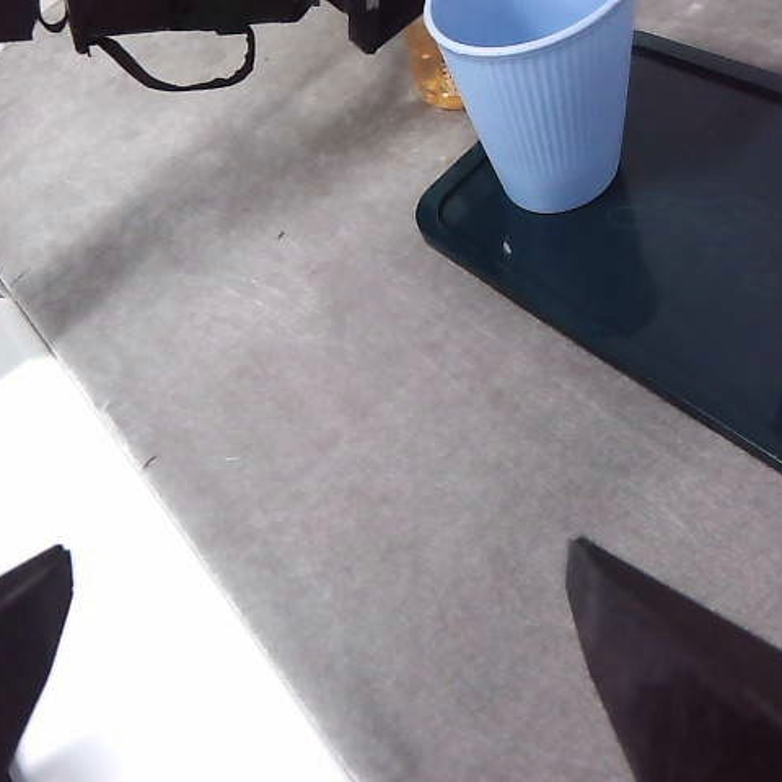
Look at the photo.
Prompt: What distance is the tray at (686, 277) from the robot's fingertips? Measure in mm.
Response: 260 mm

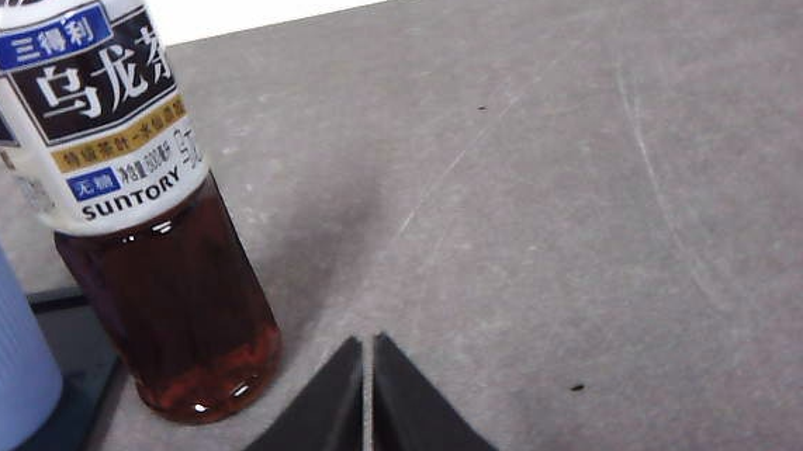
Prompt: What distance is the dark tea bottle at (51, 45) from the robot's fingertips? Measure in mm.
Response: 122 mm

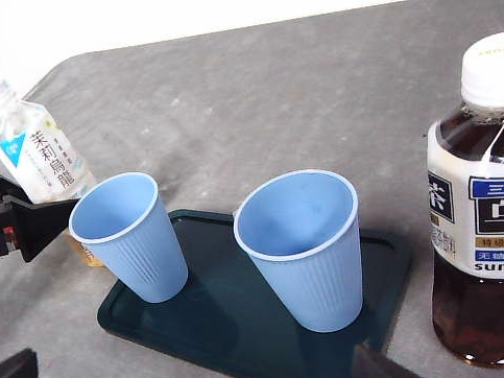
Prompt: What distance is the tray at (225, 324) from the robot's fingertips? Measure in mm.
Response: 282 mm

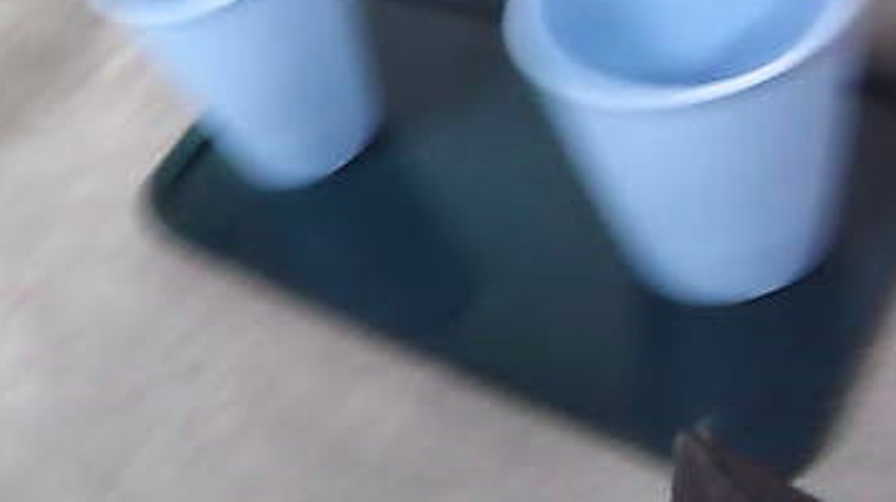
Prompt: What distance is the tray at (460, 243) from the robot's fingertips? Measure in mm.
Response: 277 mm

